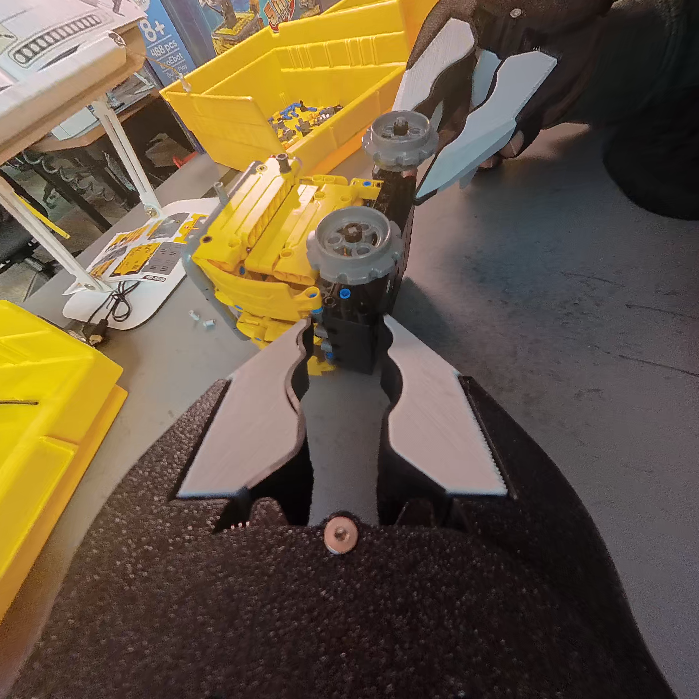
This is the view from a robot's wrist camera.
Q: Is pixel (68, 472) in front of pixel (161, 218), as seen from the camera? Reply YES or NO.
A: YES
Q: From the camera's point of view, is pixel (422, 432) or pixel (11, 44) farther away?
A: pixel (11, 44)
Q: In the actual world, pixel (161, 218) is how far from pixel (373, 284)?
A: around 418 millimeters
Q: Please compute the straight-line distance between pixel (68, 472) and pixel (131, 256).
A: around 269 millimeters
Q: Pixel (373, 284) is how far from the camera?
A: around 133 millimeters
Q: which one closer to camera, pixel (550, 181) or pixel (131, 256)?
A: pixel (550, 181)
Q: What is the direct line distance between pixel (11, 44) and pixel (550, 181)?
A: around 435 millimeters
